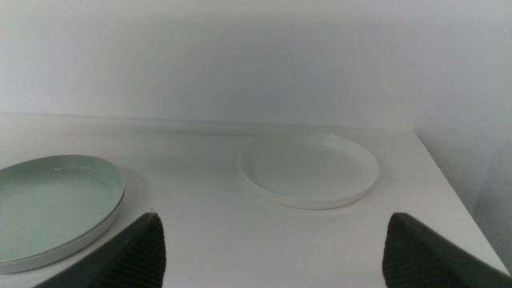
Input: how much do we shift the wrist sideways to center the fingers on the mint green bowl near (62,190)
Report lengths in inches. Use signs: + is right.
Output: -9.6
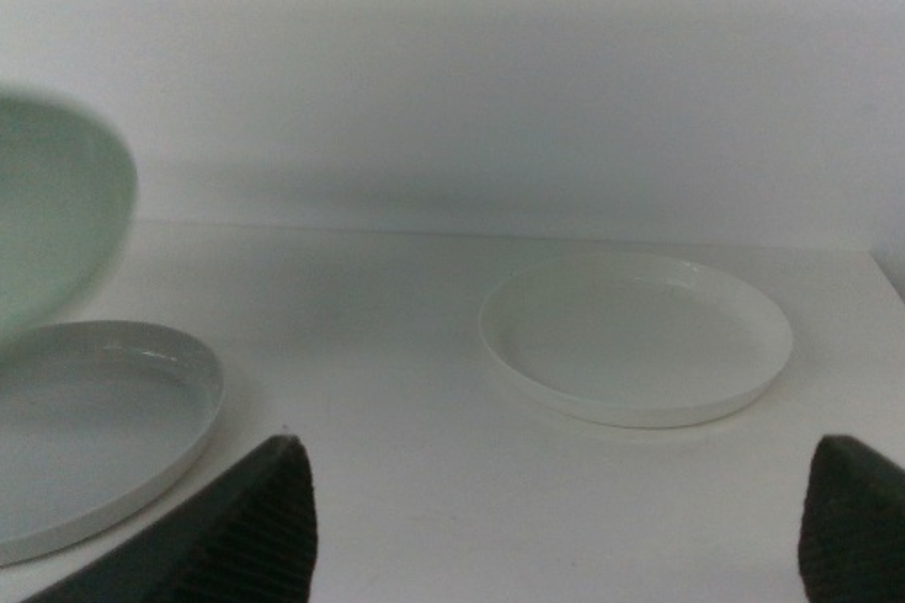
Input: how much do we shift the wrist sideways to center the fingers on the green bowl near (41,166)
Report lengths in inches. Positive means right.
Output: -9.7
